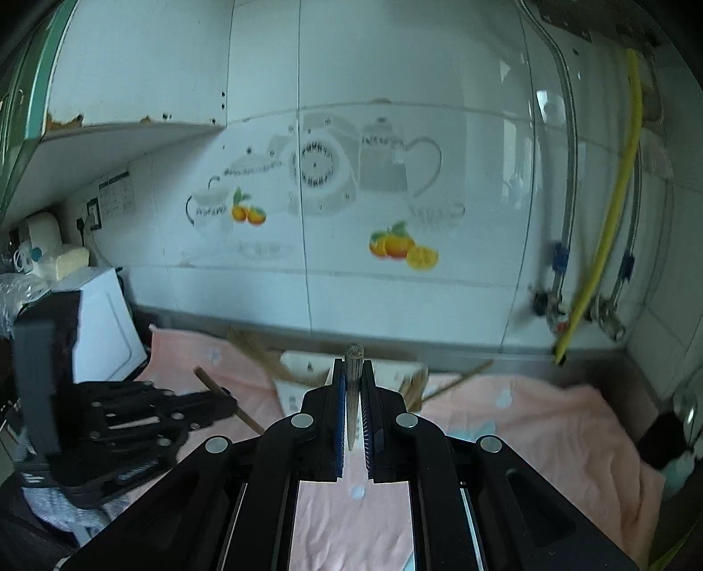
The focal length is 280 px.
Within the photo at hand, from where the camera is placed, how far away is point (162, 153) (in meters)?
0.385

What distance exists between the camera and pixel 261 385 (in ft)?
1.562

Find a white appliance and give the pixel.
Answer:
(100, 321)

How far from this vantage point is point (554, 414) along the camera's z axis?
35.1cm

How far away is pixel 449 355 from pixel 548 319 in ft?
0.552

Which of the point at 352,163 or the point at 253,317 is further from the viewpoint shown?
the point at 253,317

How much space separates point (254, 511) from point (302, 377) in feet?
1.125

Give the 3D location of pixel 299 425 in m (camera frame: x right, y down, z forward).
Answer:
(-0.016, 0.043, 0.076)

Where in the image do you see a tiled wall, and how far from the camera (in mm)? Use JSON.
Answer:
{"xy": [349, 196], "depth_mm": 368}

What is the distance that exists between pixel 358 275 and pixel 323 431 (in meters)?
0.341

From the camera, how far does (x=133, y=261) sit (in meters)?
0.510

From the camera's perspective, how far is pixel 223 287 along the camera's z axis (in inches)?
18.78

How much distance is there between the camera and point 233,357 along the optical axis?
489mm

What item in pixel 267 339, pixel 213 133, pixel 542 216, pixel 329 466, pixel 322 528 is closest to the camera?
pixel 329 466

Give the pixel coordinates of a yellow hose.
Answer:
(608, 219)

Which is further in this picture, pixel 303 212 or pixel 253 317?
pixel 253 317

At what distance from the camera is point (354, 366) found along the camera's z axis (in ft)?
0.391

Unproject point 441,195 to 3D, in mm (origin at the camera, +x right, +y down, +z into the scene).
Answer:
(121, -121, 342)

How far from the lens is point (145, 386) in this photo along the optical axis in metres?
0.159

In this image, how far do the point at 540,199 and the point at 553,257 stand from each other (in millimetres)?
93
